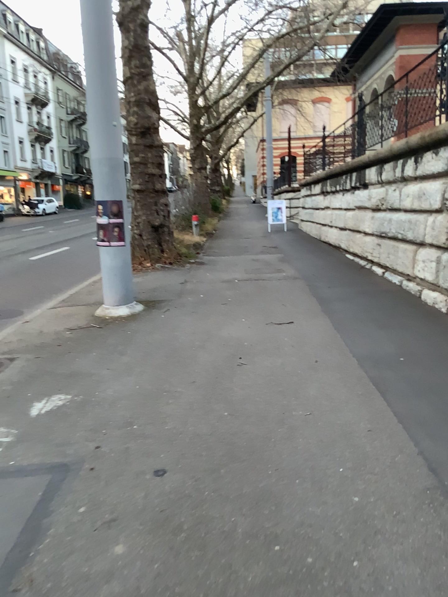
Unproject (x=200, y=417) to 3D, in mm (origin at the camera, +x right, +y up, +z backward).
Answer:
(-155, -873, -3428)

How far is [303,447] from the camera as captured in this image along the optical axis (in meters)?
2.96

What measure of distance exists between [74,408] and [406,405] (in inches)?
94.0

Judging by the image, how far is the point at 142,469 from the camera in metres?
2.84

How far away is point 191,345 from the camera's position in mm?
4902

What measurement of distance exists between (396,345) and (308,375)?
1070 mm

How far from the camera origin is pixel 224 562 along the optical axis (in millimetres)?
2096

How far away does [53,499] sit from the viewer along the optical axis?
2607 mm

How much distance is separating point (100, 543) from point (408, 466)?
1642mm

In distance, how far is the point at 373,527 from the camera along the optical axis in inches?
88.1

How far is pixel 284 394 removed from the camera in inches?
146

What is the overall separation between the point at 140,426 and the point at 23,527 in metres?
1.05

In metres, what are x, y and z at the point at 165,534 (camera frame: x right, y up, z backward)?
(-0.27, -1.12, -2.28)

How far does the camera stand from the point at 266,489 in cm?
256

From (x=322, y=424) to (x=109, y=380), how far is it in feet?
6.16

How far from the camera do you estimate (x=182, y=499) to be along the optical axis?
8.31 feet

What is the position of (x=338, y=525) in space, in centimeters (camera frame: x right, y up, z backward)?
(53, -107, -227)
